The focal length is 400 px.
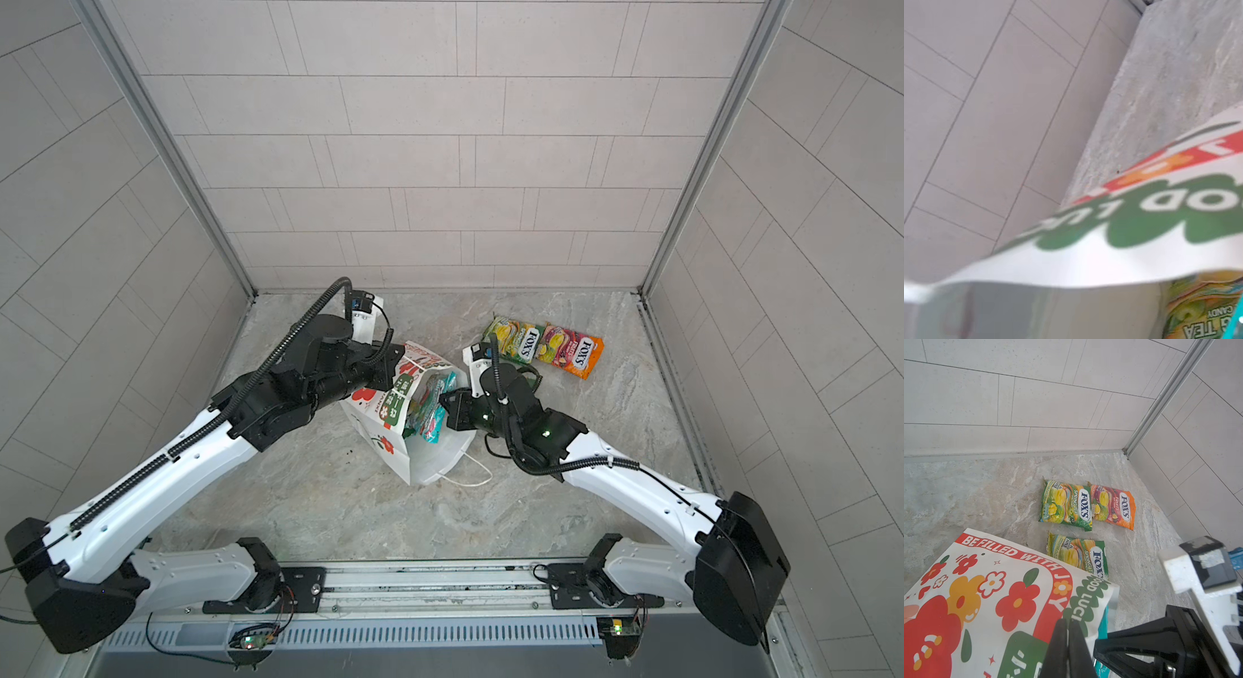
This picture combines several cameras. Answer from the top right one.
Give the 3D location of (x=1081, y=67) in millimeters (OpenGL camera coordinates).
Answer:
(23, 163, -777)

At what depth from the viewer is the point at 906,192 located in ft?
2.20

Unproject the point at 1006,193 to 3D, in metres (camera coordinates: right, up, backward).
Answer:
(-0.099, -0.042, -0.726)

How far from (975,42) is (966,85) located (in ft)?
0.20

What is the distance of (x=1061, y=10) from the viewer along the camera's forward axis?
0.76 metres

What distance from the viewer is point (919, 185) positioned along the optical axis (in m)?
0.68

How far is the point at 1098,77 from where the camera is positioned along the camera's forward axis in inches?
31.23

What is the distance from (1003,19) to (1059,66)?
99mm

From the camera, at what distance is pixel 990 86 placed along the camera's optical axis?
0.72 m

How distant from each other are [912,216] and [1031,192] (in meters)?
0.17

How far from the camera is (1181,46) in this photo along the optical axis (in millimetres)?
608

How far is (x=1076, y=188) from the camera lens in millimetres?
677

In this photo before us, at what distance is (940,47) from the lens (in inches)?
27.17

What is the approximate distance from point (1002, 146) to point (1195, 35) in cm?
34.3

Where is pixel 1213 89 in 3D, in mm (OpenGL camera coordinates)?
(172, 95, -497)

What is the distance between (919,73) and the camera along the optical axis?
26.71 inches

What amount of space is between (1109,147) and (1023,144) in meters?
0.16
